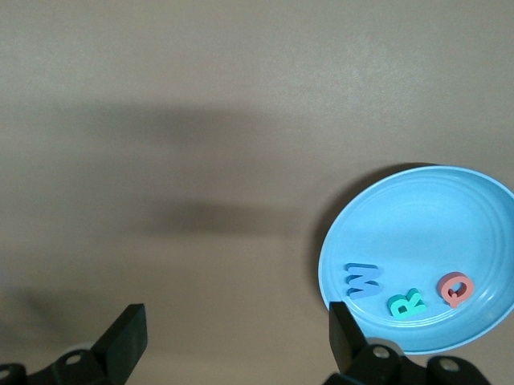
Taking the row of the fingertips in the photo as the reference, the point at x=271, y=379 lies below it.
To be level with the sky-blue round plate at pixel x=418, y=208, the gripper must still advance 13 centimetres.
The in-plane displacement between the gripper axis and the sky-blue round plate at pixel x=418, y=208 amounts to 16 centimetres to the right and 3 centimetres up.
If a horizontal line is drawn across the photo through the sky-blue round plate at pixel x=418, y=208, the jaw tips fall below it.
